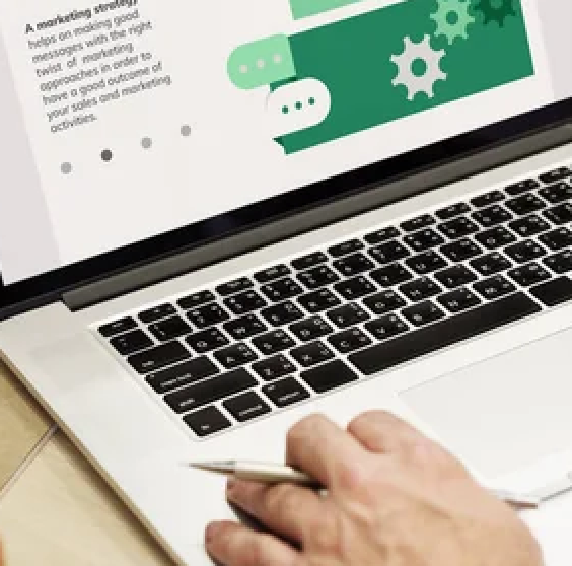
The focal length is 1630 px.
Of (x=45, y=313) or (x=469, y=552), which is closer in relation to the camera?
(x=469, y=552)

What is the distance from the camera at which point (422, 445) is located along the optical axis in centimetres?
77

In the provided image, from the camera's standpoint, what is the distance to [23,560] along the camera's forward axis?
2.63 feet

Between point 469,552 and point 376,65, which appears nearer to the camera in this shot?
point 469,552

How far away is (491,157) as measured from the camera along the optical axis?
1031 mm

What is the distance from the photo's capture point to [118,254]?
943 millimetres

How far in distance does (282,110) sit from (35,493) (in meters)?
0.28

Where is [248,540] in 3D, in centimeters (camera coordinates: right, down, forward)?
(-2, 12, 75)

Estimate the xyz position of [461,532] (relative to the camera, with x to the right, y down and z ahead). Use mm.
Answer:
(78, 110, 728)

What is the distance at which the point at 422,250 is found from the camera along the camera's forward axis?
3.13 ft

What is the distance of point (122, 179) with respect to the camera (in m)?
0.94

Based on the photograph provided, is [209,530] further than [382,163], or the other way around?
[382,163]

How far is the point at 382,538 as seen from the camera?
72 centimetres

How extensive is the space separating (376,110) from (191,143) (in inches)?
4.8

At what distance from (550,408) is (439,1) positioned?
0.96 ft

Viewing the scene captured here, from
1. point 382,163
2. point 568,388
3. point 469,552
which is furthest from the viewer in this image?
point 382,163

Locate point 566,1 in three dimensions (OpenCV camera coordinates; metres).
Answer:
(0.18, -0.18, 1.04)

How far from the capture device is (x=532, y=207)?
986 millimetres

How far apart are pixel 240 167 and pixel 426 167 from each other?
0.13m

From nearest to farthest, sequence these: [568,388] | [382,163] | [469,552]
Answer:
1. [469,552]
2. [568,388]
3. [382,163]

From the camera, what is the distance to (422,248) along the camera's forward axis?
3.14 ft

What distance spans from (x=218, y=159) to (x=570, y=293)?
0.22m

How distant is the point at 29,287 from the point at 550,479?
0.32 meters
